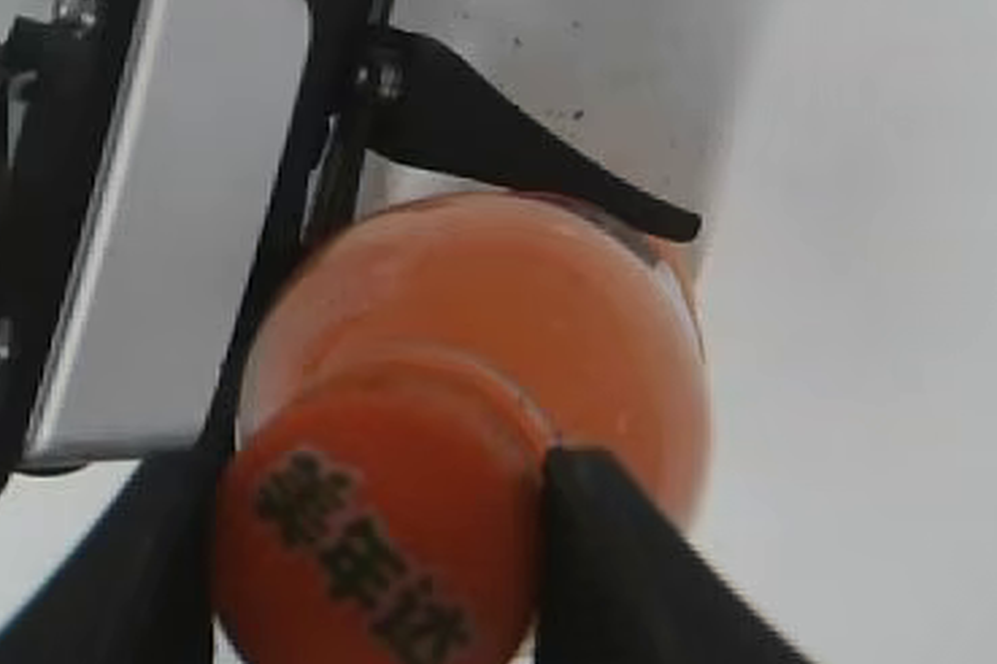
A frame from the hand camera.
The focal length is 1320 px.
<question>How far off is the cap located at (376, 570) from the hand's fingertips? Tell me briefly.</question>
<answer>Close to 13mm.</answer>
